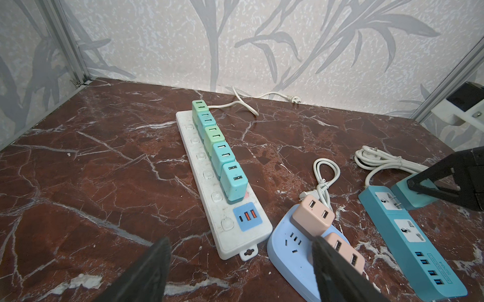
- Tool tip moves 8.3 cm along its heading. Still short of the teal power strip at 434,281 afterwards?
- nope
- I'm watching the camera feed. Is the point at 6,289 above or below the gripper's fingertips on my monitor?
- below
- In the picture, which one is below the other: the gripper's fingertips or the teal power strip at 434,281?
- the teal power strip at 434,281
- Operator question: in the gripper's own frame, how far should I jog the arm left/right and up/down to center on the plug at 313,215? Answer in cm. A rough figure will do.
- 9 cm right, then 8 cm down
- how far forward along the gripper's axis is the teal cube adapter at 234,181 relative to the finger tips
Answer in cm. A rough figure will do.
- 12 cm
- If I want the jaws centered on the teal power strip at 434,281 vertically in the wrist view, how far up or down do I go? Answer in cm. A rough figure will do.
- 16 cm down
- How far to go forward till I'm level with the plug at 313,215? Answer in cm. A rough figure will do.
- 9 cm
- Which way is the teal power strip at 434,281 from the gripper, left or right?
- right
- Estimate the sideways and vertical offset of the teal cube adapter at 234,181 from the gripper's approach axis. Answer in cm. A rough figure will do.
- 1 cm left, then 5 cm down
